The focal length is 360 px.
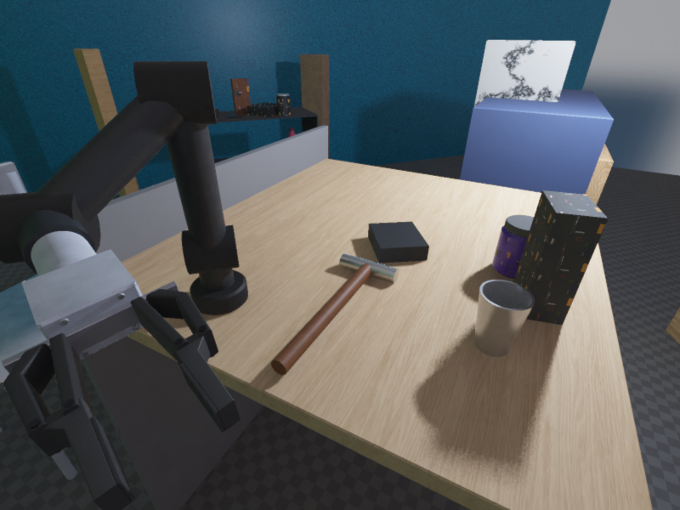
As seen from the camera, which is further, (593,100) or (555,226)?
(593,100)

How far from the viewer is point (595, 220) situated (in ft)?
1.56

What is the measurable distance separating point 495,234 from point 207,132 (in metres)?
0.65

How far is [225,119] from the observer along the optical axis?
6.304ft

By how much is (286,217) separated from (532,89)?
117.6cm

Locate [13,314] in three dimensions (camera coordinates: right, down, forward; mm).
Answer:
(-1000, 183, 1106)

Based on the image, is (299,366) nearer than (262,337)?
Yes

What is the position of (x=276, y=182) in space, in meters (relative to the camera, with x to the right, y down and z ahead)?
(-0.192, -0.220, 1.096)

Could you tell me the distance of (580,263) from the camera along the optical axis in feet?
1.67

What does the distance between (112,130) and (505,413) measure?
0.54 metres

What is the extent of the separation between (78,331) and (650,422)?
1.80 metres

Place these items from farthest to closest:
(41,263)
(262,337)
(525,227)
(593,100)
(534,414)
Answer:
(593,100) → (525,227) → (262,337) → (534,414) → (41,263)

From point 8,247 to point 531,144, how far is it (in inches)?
54.41

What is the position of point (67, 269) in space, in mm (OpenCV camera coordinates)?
(-202, 11, 268)

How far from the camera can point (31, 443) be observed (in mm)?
1234

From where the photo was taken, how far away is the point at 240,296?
22.90 inches

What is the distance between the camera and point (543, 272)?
1.733 feet

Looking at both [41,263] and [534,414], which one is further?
[534,414]

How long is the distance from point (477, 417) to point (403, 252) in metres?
0.35

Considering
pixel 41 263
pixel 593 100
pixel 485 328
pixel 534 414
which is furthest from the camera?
pixel 593 100

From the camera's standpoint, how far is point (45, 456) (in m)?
1.19

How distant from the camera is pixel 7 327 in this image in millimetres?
1058

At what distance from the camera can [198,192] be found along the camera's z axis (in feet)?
1.54
